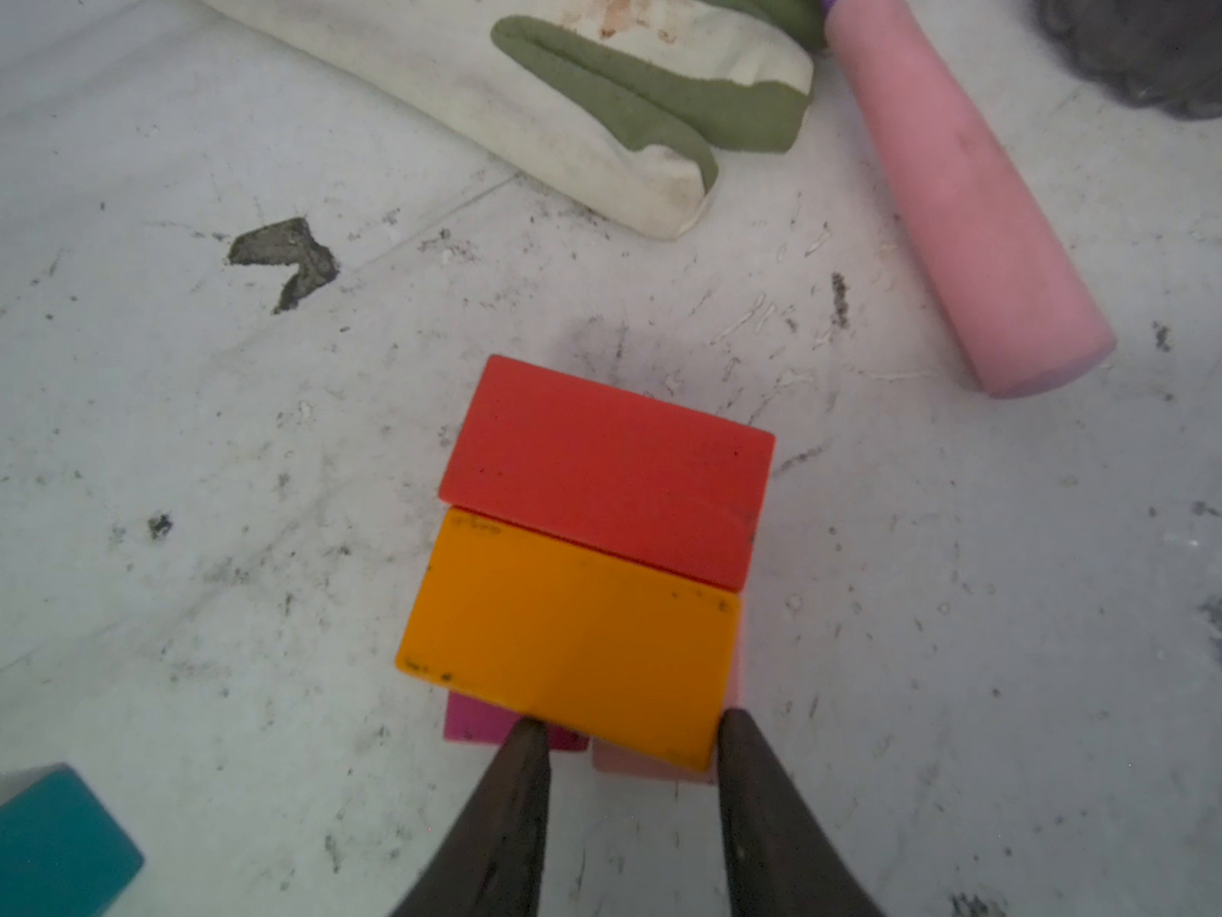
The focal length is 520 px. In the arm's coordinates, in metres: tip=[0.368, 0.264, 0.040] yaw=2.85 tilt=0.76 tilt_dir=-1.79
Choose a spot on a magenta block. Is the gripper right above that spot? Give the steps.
Magenta block: at (475, 723)
Going straight down, the gripper lands at: (622, 737)
Gap right in the picture ≈ -0.029 m
Gap up in the picture ≈ 0.001 m
Picture right, in the arm's axes = (cos(yaw), sin(yaw)) = (cos(2.85), sin(2.85)) = (-0.958, 0.287)
Picture up, in the arm's axes = (-sin(yaw), cos(yaw)) = (-0.287, -0.958)
Move = gap right * picture right + gap up * picture up = -0.029 * (-0.958, 0.287) + 0.001 * (-0.287, -0.958) = (0.027, -0.009) m
New position = tip + move = (0.368, 0.264) + (0.027, -0.009) = (0.395, 0.255) m
Distance to move = sqrt(0.027^2 + (-0.009)^2) = 0.028 m
Lined up (within 0.02 m)? 0.028 >= 0.02, so no
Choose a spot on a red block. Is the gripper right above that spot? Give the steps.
Red block: at (605, 468)
Going straight down, the gripper lands at: (622, 737)
Gap right in the picture ≈ -0.003 m
Gap up in the picture ≈ 0.045 m
Picture right, in the arm's axes = (cos(yaw), sin(yaw)) = (cos(2.85), sin(2.85)) = (-0.958, 0.287)
Picture up, in the arm's axes = (-sin(yaw), cos(yaw)) = (-0.287, -0.958)
Move = gap right * picture right + gap up * picture up = -0.003 * (-0.958, 0.287) + 0.045 * (-0.287, -0.958) = (-0.010, -0.044) m
New position = tip + move = (0.368, 0.264) + (-0.010, -0.044) = (0.358, 0.220) m
Distance to move = sqrt((-0.010)^2 + (-0.044)^2) = 0.045 m
Lined up (within 0.02 m)? 0.045 >= 0.02, so no
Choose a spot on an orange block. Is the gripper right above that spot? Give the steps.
Orange block: at (568, 635)
Going straight down, the gripper lands at: (622, 737)
Gap right in the picture ≈ -0.009 m
Gap up in the picture ≈ 0.017 m
Picture right, in the arm's axes = (cos(yaw), sin(yaw)) = (cos(2.85), sin(2.85)) = (-0.958, 0.287)
Picture up, in the arm's axes = (-sin(yaw), cos(yaw)) = (-0.287, -0.958)
Move = gap right * picture right + gap up * picture up = -0.009 * (-0.958, 0.287) + 0.017 * (-0.287, -0.958) = (0.004, -0.019) m
New position = tip + move = (0.368, 0.264) + (0.004, -0.019) = (0.372, 0.245) m
Distance to move = sqrt(0.004^2 + (-0.019)^2) = 0.019 m
Lined up (within 0.02 m)? 0.019 < 0.02, so yes
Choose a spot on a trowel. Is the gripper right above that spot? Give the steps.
Trowel: at (965, 214)
Going straight down, the gripper lands at: (622, 737)
Gap right in the picture ≈ 0.077 m
Gap up in the picture ≈ 0.100 m
Picture right, in the arm's axes = (cos(yaw), sin(yaw)) = (cos(2.85), sin(2.85)) = (-0.958, 0.287)
Picture up, in the arm's axes = (-sin(yaw), cos(yaw)) = (-0.287, -0.958)
Move = gap right * picture right + gap up * picture up = 0.077 * (-0.958, 0.287) + 0.100 * (-0.287, -0.958) = (-0.102, -0.074) m
New position = tip + move = (0.368, 0.264) + (-0.102, -0.074) = (0.266, 0.190) m
Distance to move = sqrt((-0.102)^2 + (-0.074)^2) = 0.126 m
Lined up (within 0.02 m)? 0.126 >= 0.02, so no
